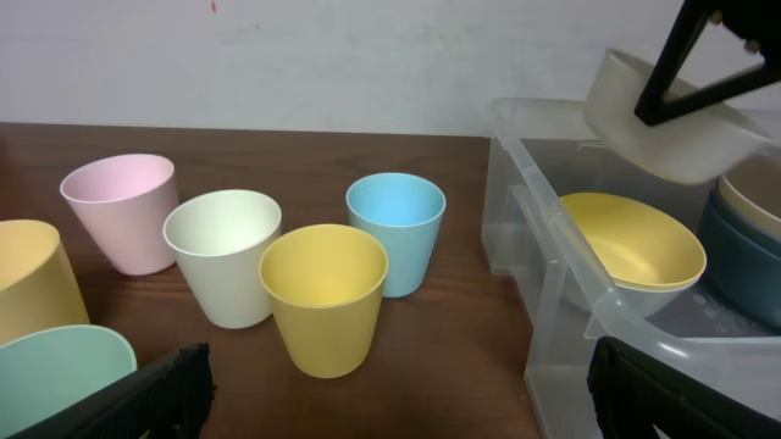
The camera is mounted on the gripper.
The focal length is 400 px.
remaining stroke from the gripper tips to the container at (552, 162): 28.6 cm.
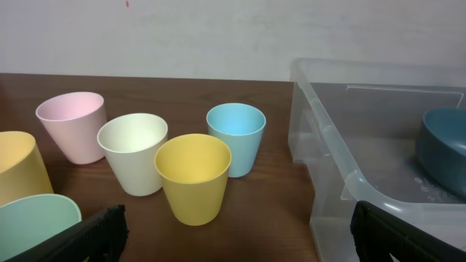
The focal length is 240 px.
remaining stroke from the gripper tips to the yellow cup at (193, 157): 16.6 cm.
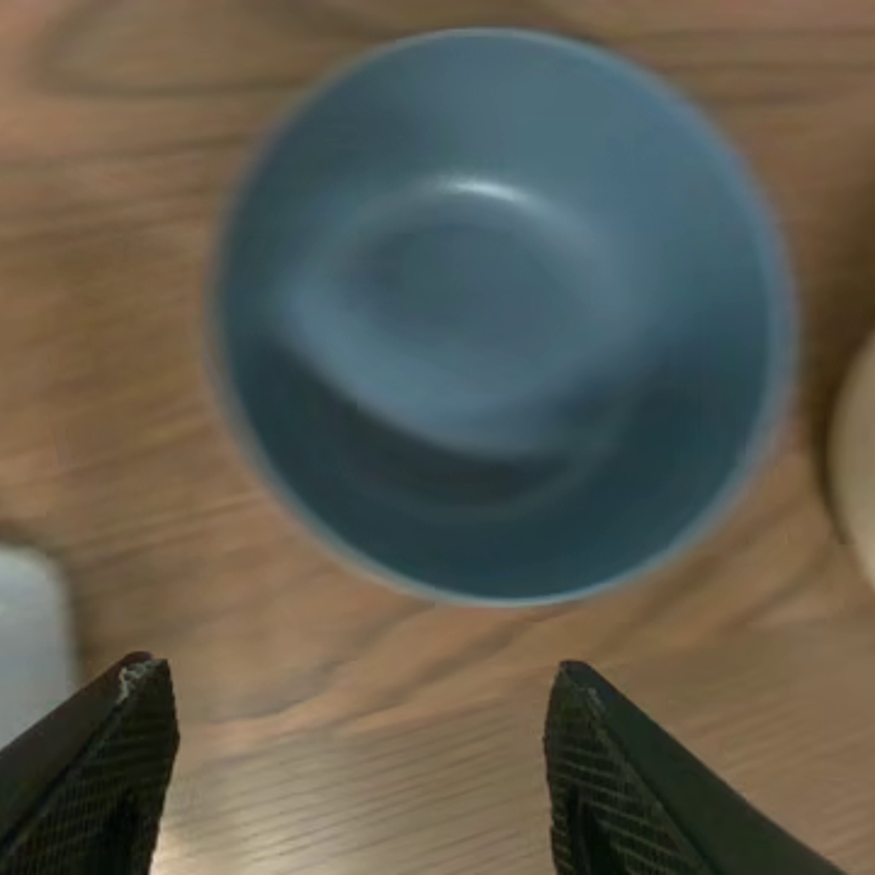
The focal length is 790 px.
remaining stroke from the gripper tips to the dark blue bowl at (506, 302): 21.1 cm.
